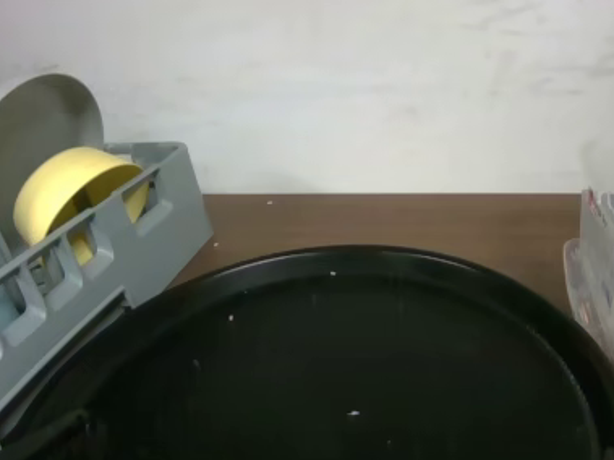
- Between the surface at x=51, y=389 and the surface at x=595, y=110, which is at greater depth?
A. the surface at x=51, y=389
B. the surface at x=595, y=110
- B.
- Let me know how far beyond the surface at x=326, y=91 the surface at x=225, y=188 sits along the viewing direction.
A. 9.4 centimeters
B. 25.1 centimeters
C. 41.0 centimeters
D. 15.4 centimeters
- A.
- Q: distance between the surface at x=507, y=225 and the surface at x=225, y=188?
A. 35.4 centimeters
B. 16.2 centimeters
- A.
